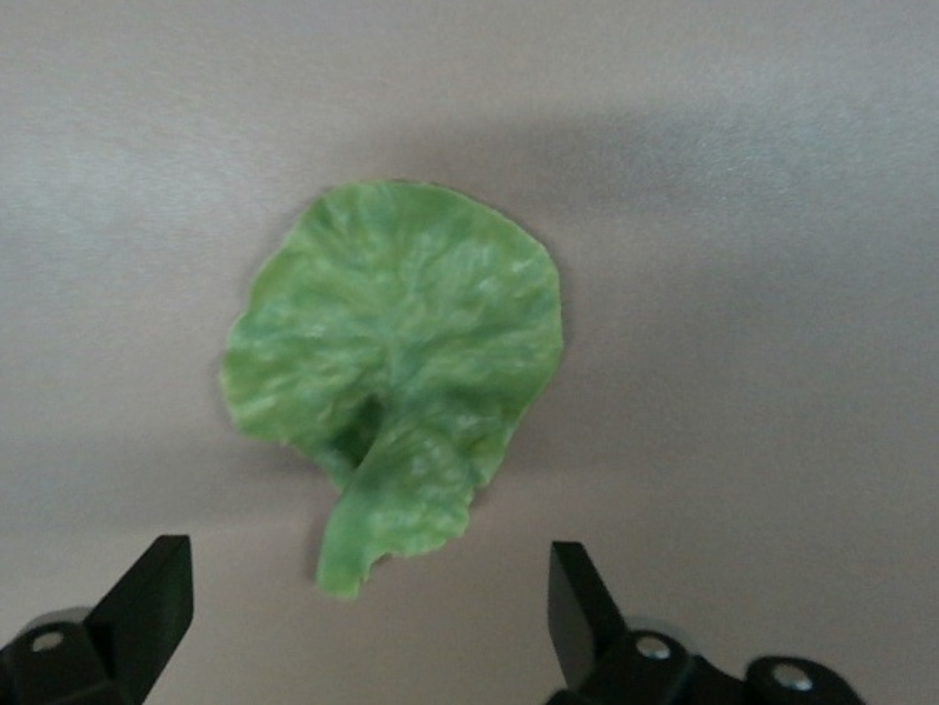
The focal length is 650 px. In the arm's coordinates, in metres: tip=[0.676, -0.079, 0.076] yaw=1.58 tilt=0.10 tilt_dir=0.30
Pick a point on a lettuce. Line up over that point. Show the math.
Lettuce: pixel (398, 334)
Going straight down, the gripper lands at: (376, 482)
Gap right in the image: about 0.008 m
Gap up in the image: about 0.050 m
Image right, in the arm's axes = (cos(yaw), sin(yaw)) = (cos(1.58), sin(1.58)) = (-0.009, 1.000)
Image up, in the arm's axes = (-sin(yaw), cos(yaw)) = (-1.000, -0.009)
Move = gap right * image right + gap up * image up = 0.008 * (-0.009, 1.000) + 0.050 * (-1.000, -0.009) = (-0.050, 0.008) m
Goal = tip + move = (0.676, -0.079) + (-0.050, 0.008) = (0.626, -0.071) m
Distance to move = sqrt((-0.050)^2 + 0.008^2) = 0.051 m
Lined up before moving (within 0.02 m)? 0.051 >= 0.02, so no
